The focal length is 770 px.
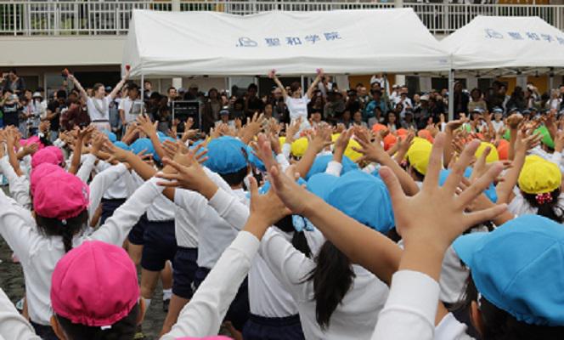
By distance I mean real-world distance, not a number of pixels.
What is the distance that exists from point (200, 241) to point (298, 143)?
2.43m

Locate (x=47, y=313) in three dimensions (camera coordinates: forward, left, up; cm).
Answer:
(380, 116, -71)

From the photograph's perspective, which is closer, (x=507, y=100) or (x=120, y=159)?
(x=120, y=159)

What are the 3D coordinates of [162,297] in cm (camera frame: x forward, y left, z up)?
(752, 117, -124)

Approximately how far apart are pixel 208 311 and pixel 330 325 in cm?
82

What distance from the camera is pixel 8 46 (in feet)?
78.3

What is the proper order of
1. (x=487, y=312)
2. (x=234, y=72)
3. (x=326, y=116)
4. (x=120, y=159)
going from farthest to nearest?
(x=326, y=116), (x=234, y=72), (x=120, y=159), (x=487, y=312)

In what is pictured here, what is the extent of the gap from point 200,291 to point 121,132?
15.0m

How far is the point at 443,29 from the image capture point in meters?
26.0

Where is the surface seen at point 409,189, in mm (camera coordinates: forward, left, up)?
(3805, -633, -95)

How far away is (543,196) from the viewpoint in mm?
4652

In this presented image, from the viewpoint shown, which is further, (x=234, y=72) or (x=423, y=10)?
(x=423, y=10)

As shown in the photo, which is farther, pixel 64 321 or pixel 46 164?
pixel 46 164

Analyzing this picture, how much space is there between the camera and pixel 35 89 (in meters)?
25.2

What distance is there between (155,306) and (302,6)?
19.1 m

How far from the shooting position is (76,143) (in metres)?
5.60

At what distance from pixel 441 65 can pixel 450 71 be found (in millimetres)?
323

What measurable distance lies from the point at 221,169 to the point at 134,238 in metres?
2.73

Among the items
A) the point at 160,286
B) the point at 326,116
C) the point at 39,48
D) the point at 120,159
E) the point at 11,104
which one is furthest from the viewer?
the point at 39,48

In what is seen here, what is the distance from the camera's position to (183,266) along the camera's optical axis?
569 cm

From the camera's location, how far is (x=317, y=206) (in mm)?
2182

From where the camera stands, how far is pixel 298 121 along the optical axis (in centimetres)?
902

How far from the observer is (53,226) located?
3752 millimetres
